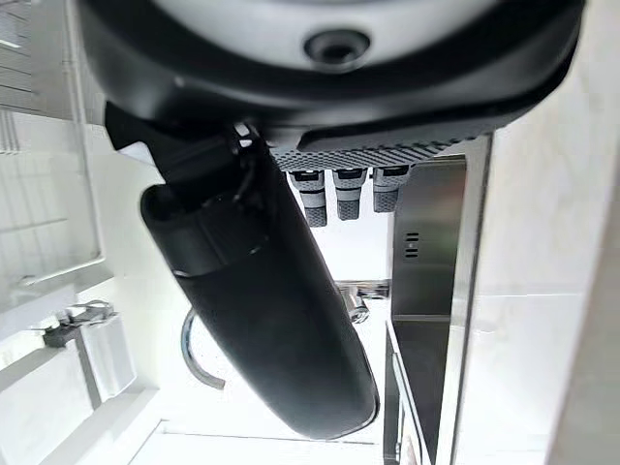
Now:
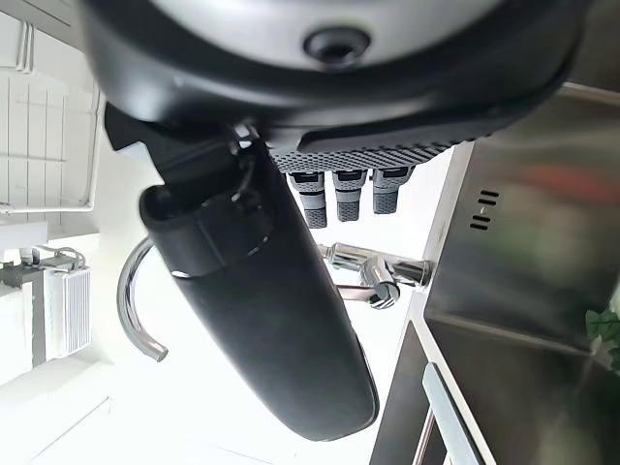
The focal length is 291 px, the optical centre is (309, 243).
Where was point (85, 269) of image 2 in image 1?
[115, 315]
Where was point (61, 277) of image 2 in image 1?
[97, 328]
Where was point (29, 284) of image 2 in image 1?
[71, 341]
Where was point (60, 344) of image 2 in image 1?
[110, 385]
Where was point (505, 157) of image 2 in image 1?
[417, 209]
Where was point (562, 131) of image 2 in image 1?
[448, 188]
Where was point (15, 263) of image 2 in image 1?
[54, 327]
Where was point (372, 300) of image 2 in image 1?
[354, 319]
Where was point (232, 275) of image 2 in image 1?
on the gripper
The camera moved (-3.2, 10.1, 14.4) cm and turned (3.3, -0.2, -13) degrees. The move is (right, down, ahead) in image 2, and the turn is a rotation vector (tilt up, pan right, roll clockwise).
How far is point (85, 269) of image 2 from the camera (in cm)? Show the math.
In image 1: (115, 315)
Lens distortion: small
Without the rotation = (115, 315) rotated by (-3.3, 0.2, 13) degrees = (101, 287)
Disparity in y = 287 - 269 = 18 px
Pixels from centre = 287 - 243 = 44 px
Depth = (focal length * move down - pixels from centre * move ahead) / disparity = (291 * 10.1 - 44 * 14.4) / 18 = (2939.1 - 633.6) / 18 = 2305.5 / 18 = 128.1 cm
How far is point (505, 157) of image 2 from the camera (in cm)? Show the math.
In image 1: (417, 209)
Lens distortion: small
Without the rotation = (417, 209) rotated by (-3.3, 0.2, 13) degrees = (421, 251)
Disparity in y = 251 - 157 = 94 px
Pixels from centre = 251 - 243 = 8 px
Depth = (focal length * move down - pixels from centre * move ahead) / disparity = (291 * 10.1 - 8 * 14.4) / 94 = (2939.1 - 115.2) / 94 = 2823.9 / 94 = 30.0 cm
